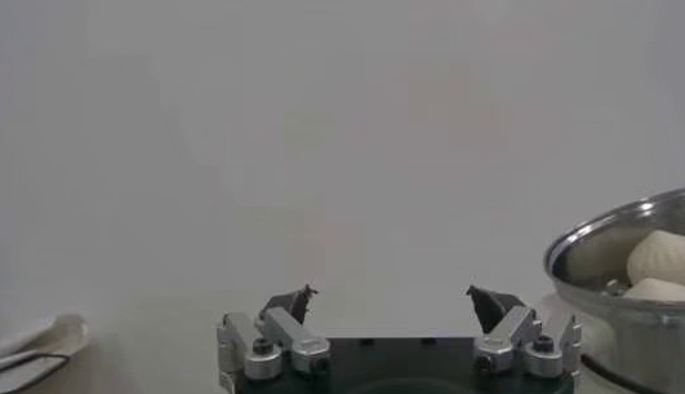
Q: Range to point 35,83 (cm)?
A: Roughly 66.6 centimetres.
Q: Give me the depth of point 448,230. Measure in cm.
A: Roughly 64.3 centimetres.
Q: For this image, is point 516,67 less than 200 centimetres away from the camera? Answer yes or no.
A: Yes.
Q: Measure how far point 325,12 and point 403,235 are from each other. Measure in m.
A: Roughly 0.350 metres.
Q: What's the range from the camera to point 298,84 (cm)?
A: Roughly 63.6 centimetres.
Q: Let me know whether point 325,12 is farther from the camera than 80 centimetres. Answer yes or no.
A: No.
